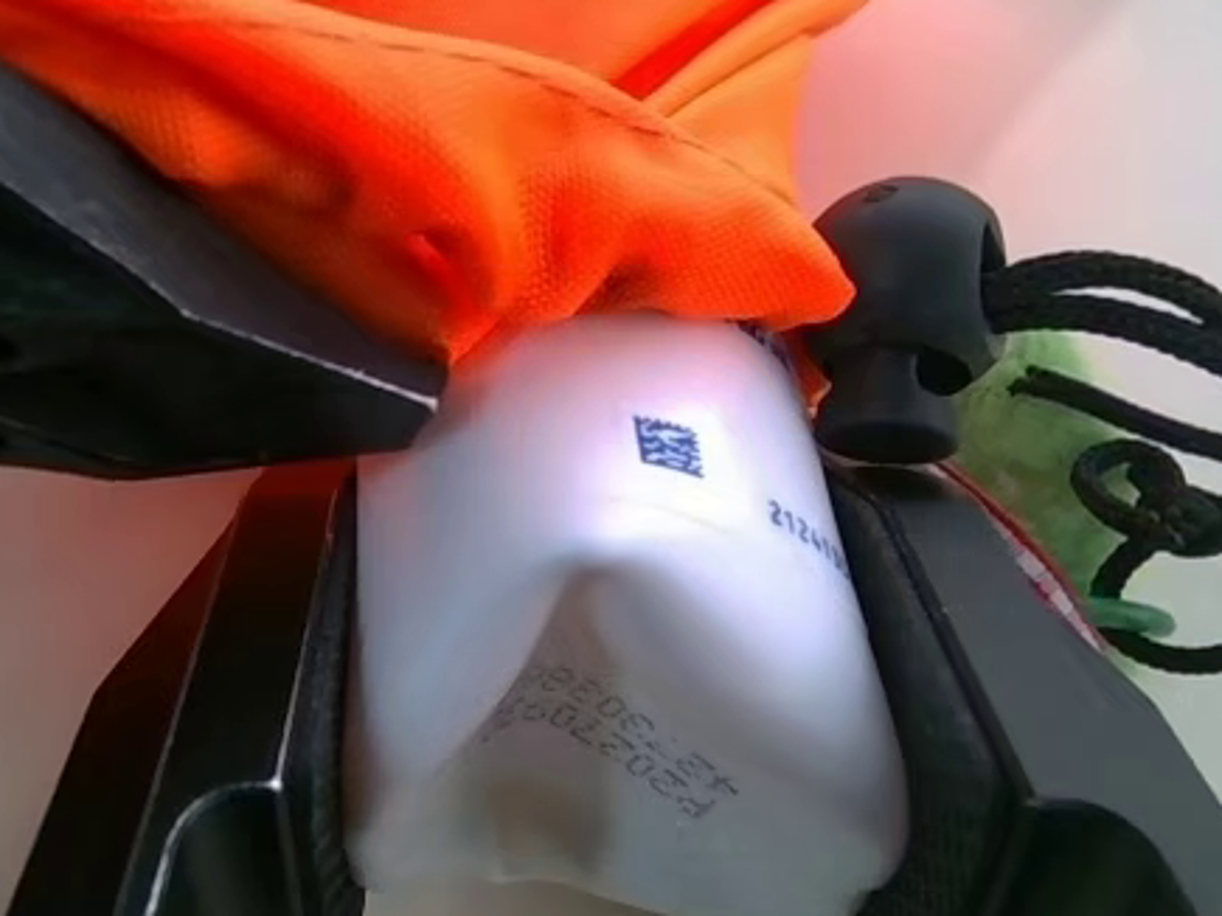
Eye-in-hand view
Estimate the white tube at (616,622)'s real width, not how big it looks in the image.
3.0 cm
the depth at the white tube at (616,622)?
6.2 cm
